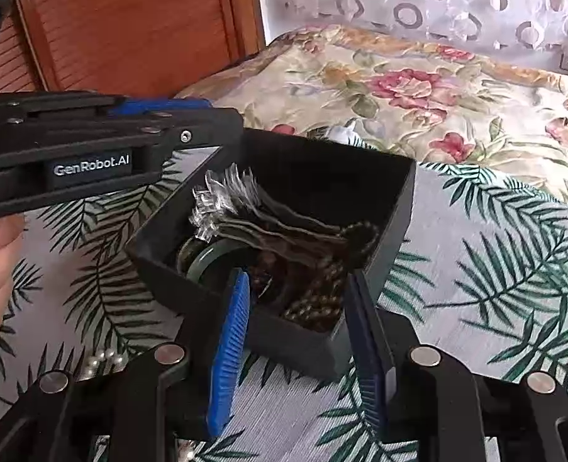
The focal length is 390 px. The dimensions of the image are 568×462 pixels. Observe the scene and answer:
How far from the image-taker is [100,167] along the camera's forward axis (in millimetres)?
108

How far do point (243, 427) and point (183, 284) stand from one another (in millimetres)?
80

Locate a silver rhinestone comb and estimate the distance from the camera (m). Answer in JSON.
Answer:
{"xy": [230, 202], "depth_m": 0.254}

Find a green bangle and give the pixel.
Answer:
(205,259)

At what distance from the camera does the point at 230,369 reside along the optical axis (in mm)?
88

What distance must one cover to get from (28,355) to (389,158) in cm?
27.7

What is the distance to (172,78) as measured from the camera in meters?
1.104

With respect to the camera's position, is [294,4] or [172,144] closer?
[172,144]

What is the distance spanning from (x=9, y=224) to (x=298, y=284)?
6.31 inches

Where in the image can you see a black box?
(381,202)

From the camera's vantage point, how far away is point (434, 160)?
2.428 ft

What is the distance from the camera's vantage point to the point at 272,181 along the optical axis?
278mm

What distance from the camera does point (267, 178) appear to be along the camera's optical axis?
0.279m

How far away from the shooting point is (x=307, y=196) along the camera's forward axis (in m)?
0.269

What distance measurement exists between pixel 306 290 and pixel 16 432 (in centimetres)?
18.4

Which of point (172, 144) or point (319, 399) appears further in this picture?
point (319, 399)

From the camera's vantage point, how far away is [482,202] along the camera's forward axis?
263mm

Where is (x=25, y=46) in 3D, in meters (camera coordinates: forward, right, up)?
(0.682, -0.616, 0.409)

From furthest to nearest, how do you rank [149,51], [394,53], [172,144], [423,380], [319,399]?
[394,53], [149,51], [319,399], [172,144], [423,380]

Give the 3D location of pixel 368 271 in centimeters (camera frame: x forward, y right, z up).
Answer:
(17.0, 3.8, -1.9)
